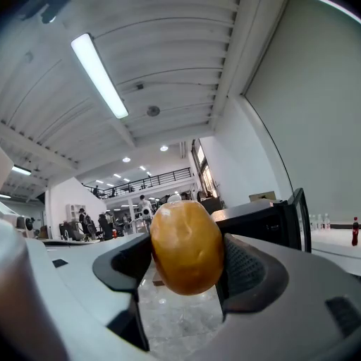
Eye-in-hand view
Q1. From the camera's point of view, which is nearer: the surface at (184,120) or the surface at (160,112)?
A1. The surface at (160,112)

Q2. In this picture, how far from the camera is the surface at (258,109)? No need to be exact. Spell it out.
A2. Four feet

Q3. Estimate the distance that separates the surface at (184,120) and the surface at (227,97). No need to be exact. Spell it out.
A3. Four feet

Q4. If I drew a straight line from the surface at (232,119) to the surface at (160,112), how long would it be? No need to be exact. Spell it out.
A4. Five feet

